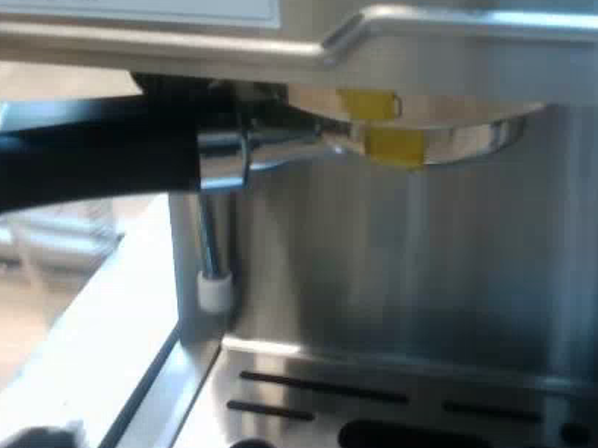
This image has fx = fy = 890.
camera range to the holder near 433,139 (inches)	8
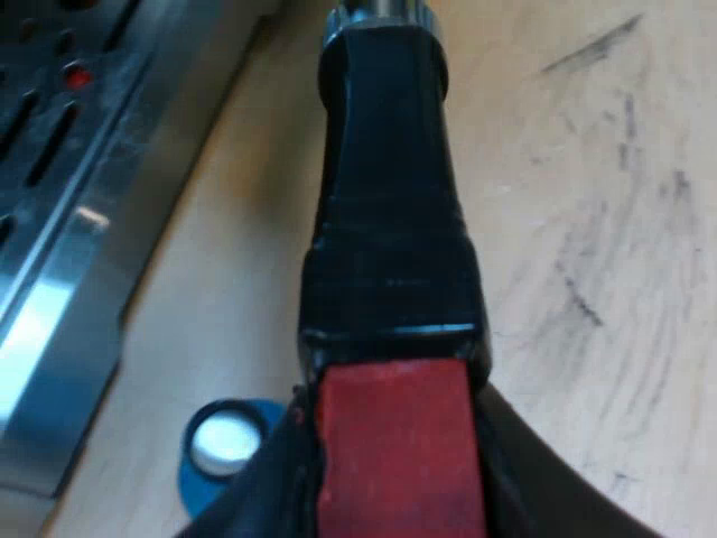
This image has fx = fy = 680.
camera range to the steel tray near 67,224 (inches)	9
